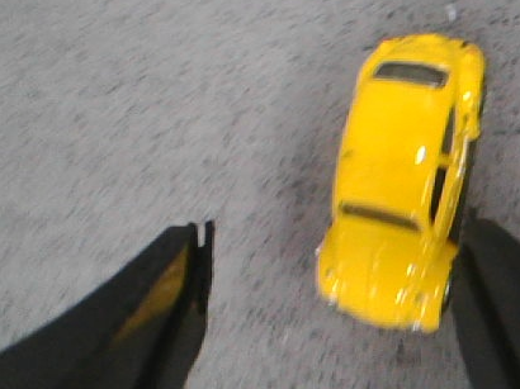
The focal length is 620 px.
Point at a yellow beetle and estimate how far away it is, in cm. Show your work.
Location: (386, 254)
Edges: (372, 323), (433, 34)
Apparent span = √((433 − 372)² + (323 − 34)²) = 295 px
Real span ≈ 10.8 cm
Distance from the camera = focal length × real span ÷ apparent span = 620 × 10.8 ÷ 295 = 22.7 cm
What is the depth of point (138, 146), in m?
0.292
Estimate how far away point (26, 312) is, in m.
0.299
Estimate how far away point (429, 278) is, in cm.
21.3
